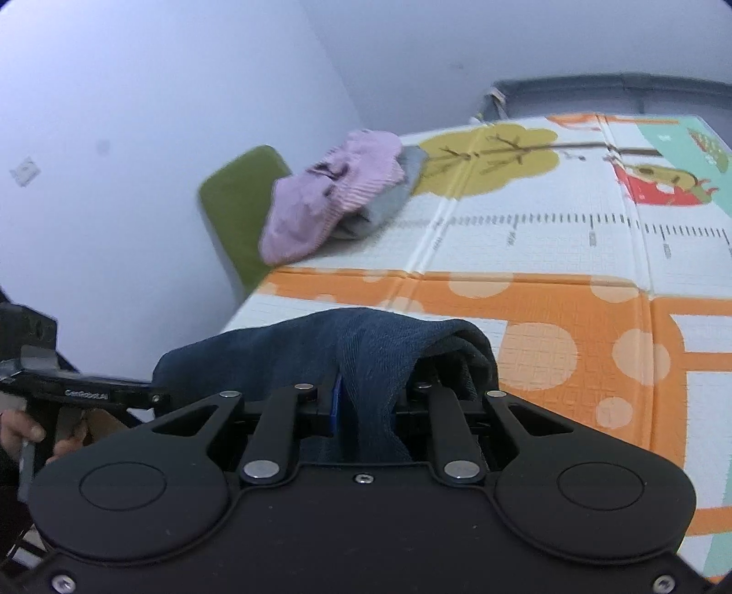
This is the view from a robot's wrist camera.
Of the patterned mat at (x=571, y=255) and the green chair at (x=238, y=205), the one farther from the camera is the green chair.
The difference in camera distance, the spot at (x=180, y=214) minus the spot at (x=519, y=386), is 87.4 centimetres.
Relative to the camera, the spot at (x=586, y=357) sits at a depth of 25.8 centimetres.
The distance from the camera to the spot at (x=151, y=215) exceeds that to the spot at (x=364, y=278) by 58.0 centimetres.
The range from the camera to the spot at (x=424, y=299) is 39.8 centimetres.
